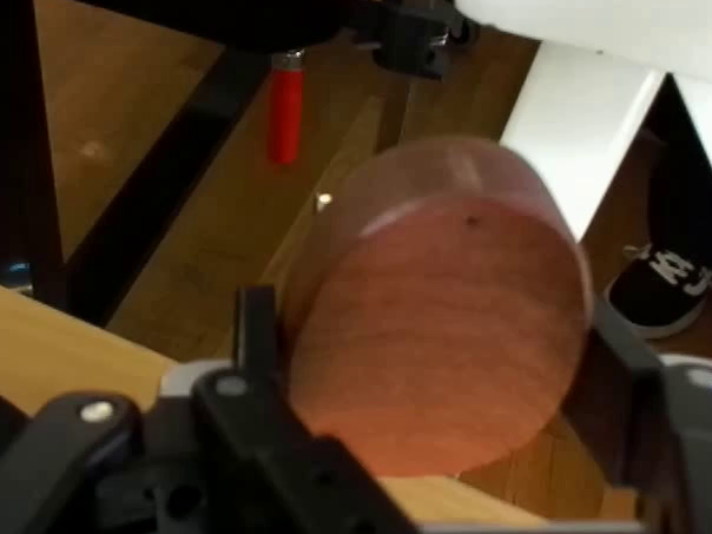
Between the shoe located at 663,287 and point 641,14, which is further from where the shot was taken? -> shoe located at 663,287
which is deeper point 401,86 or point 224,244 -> point 224,244
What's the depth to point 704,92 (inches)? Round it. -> 9
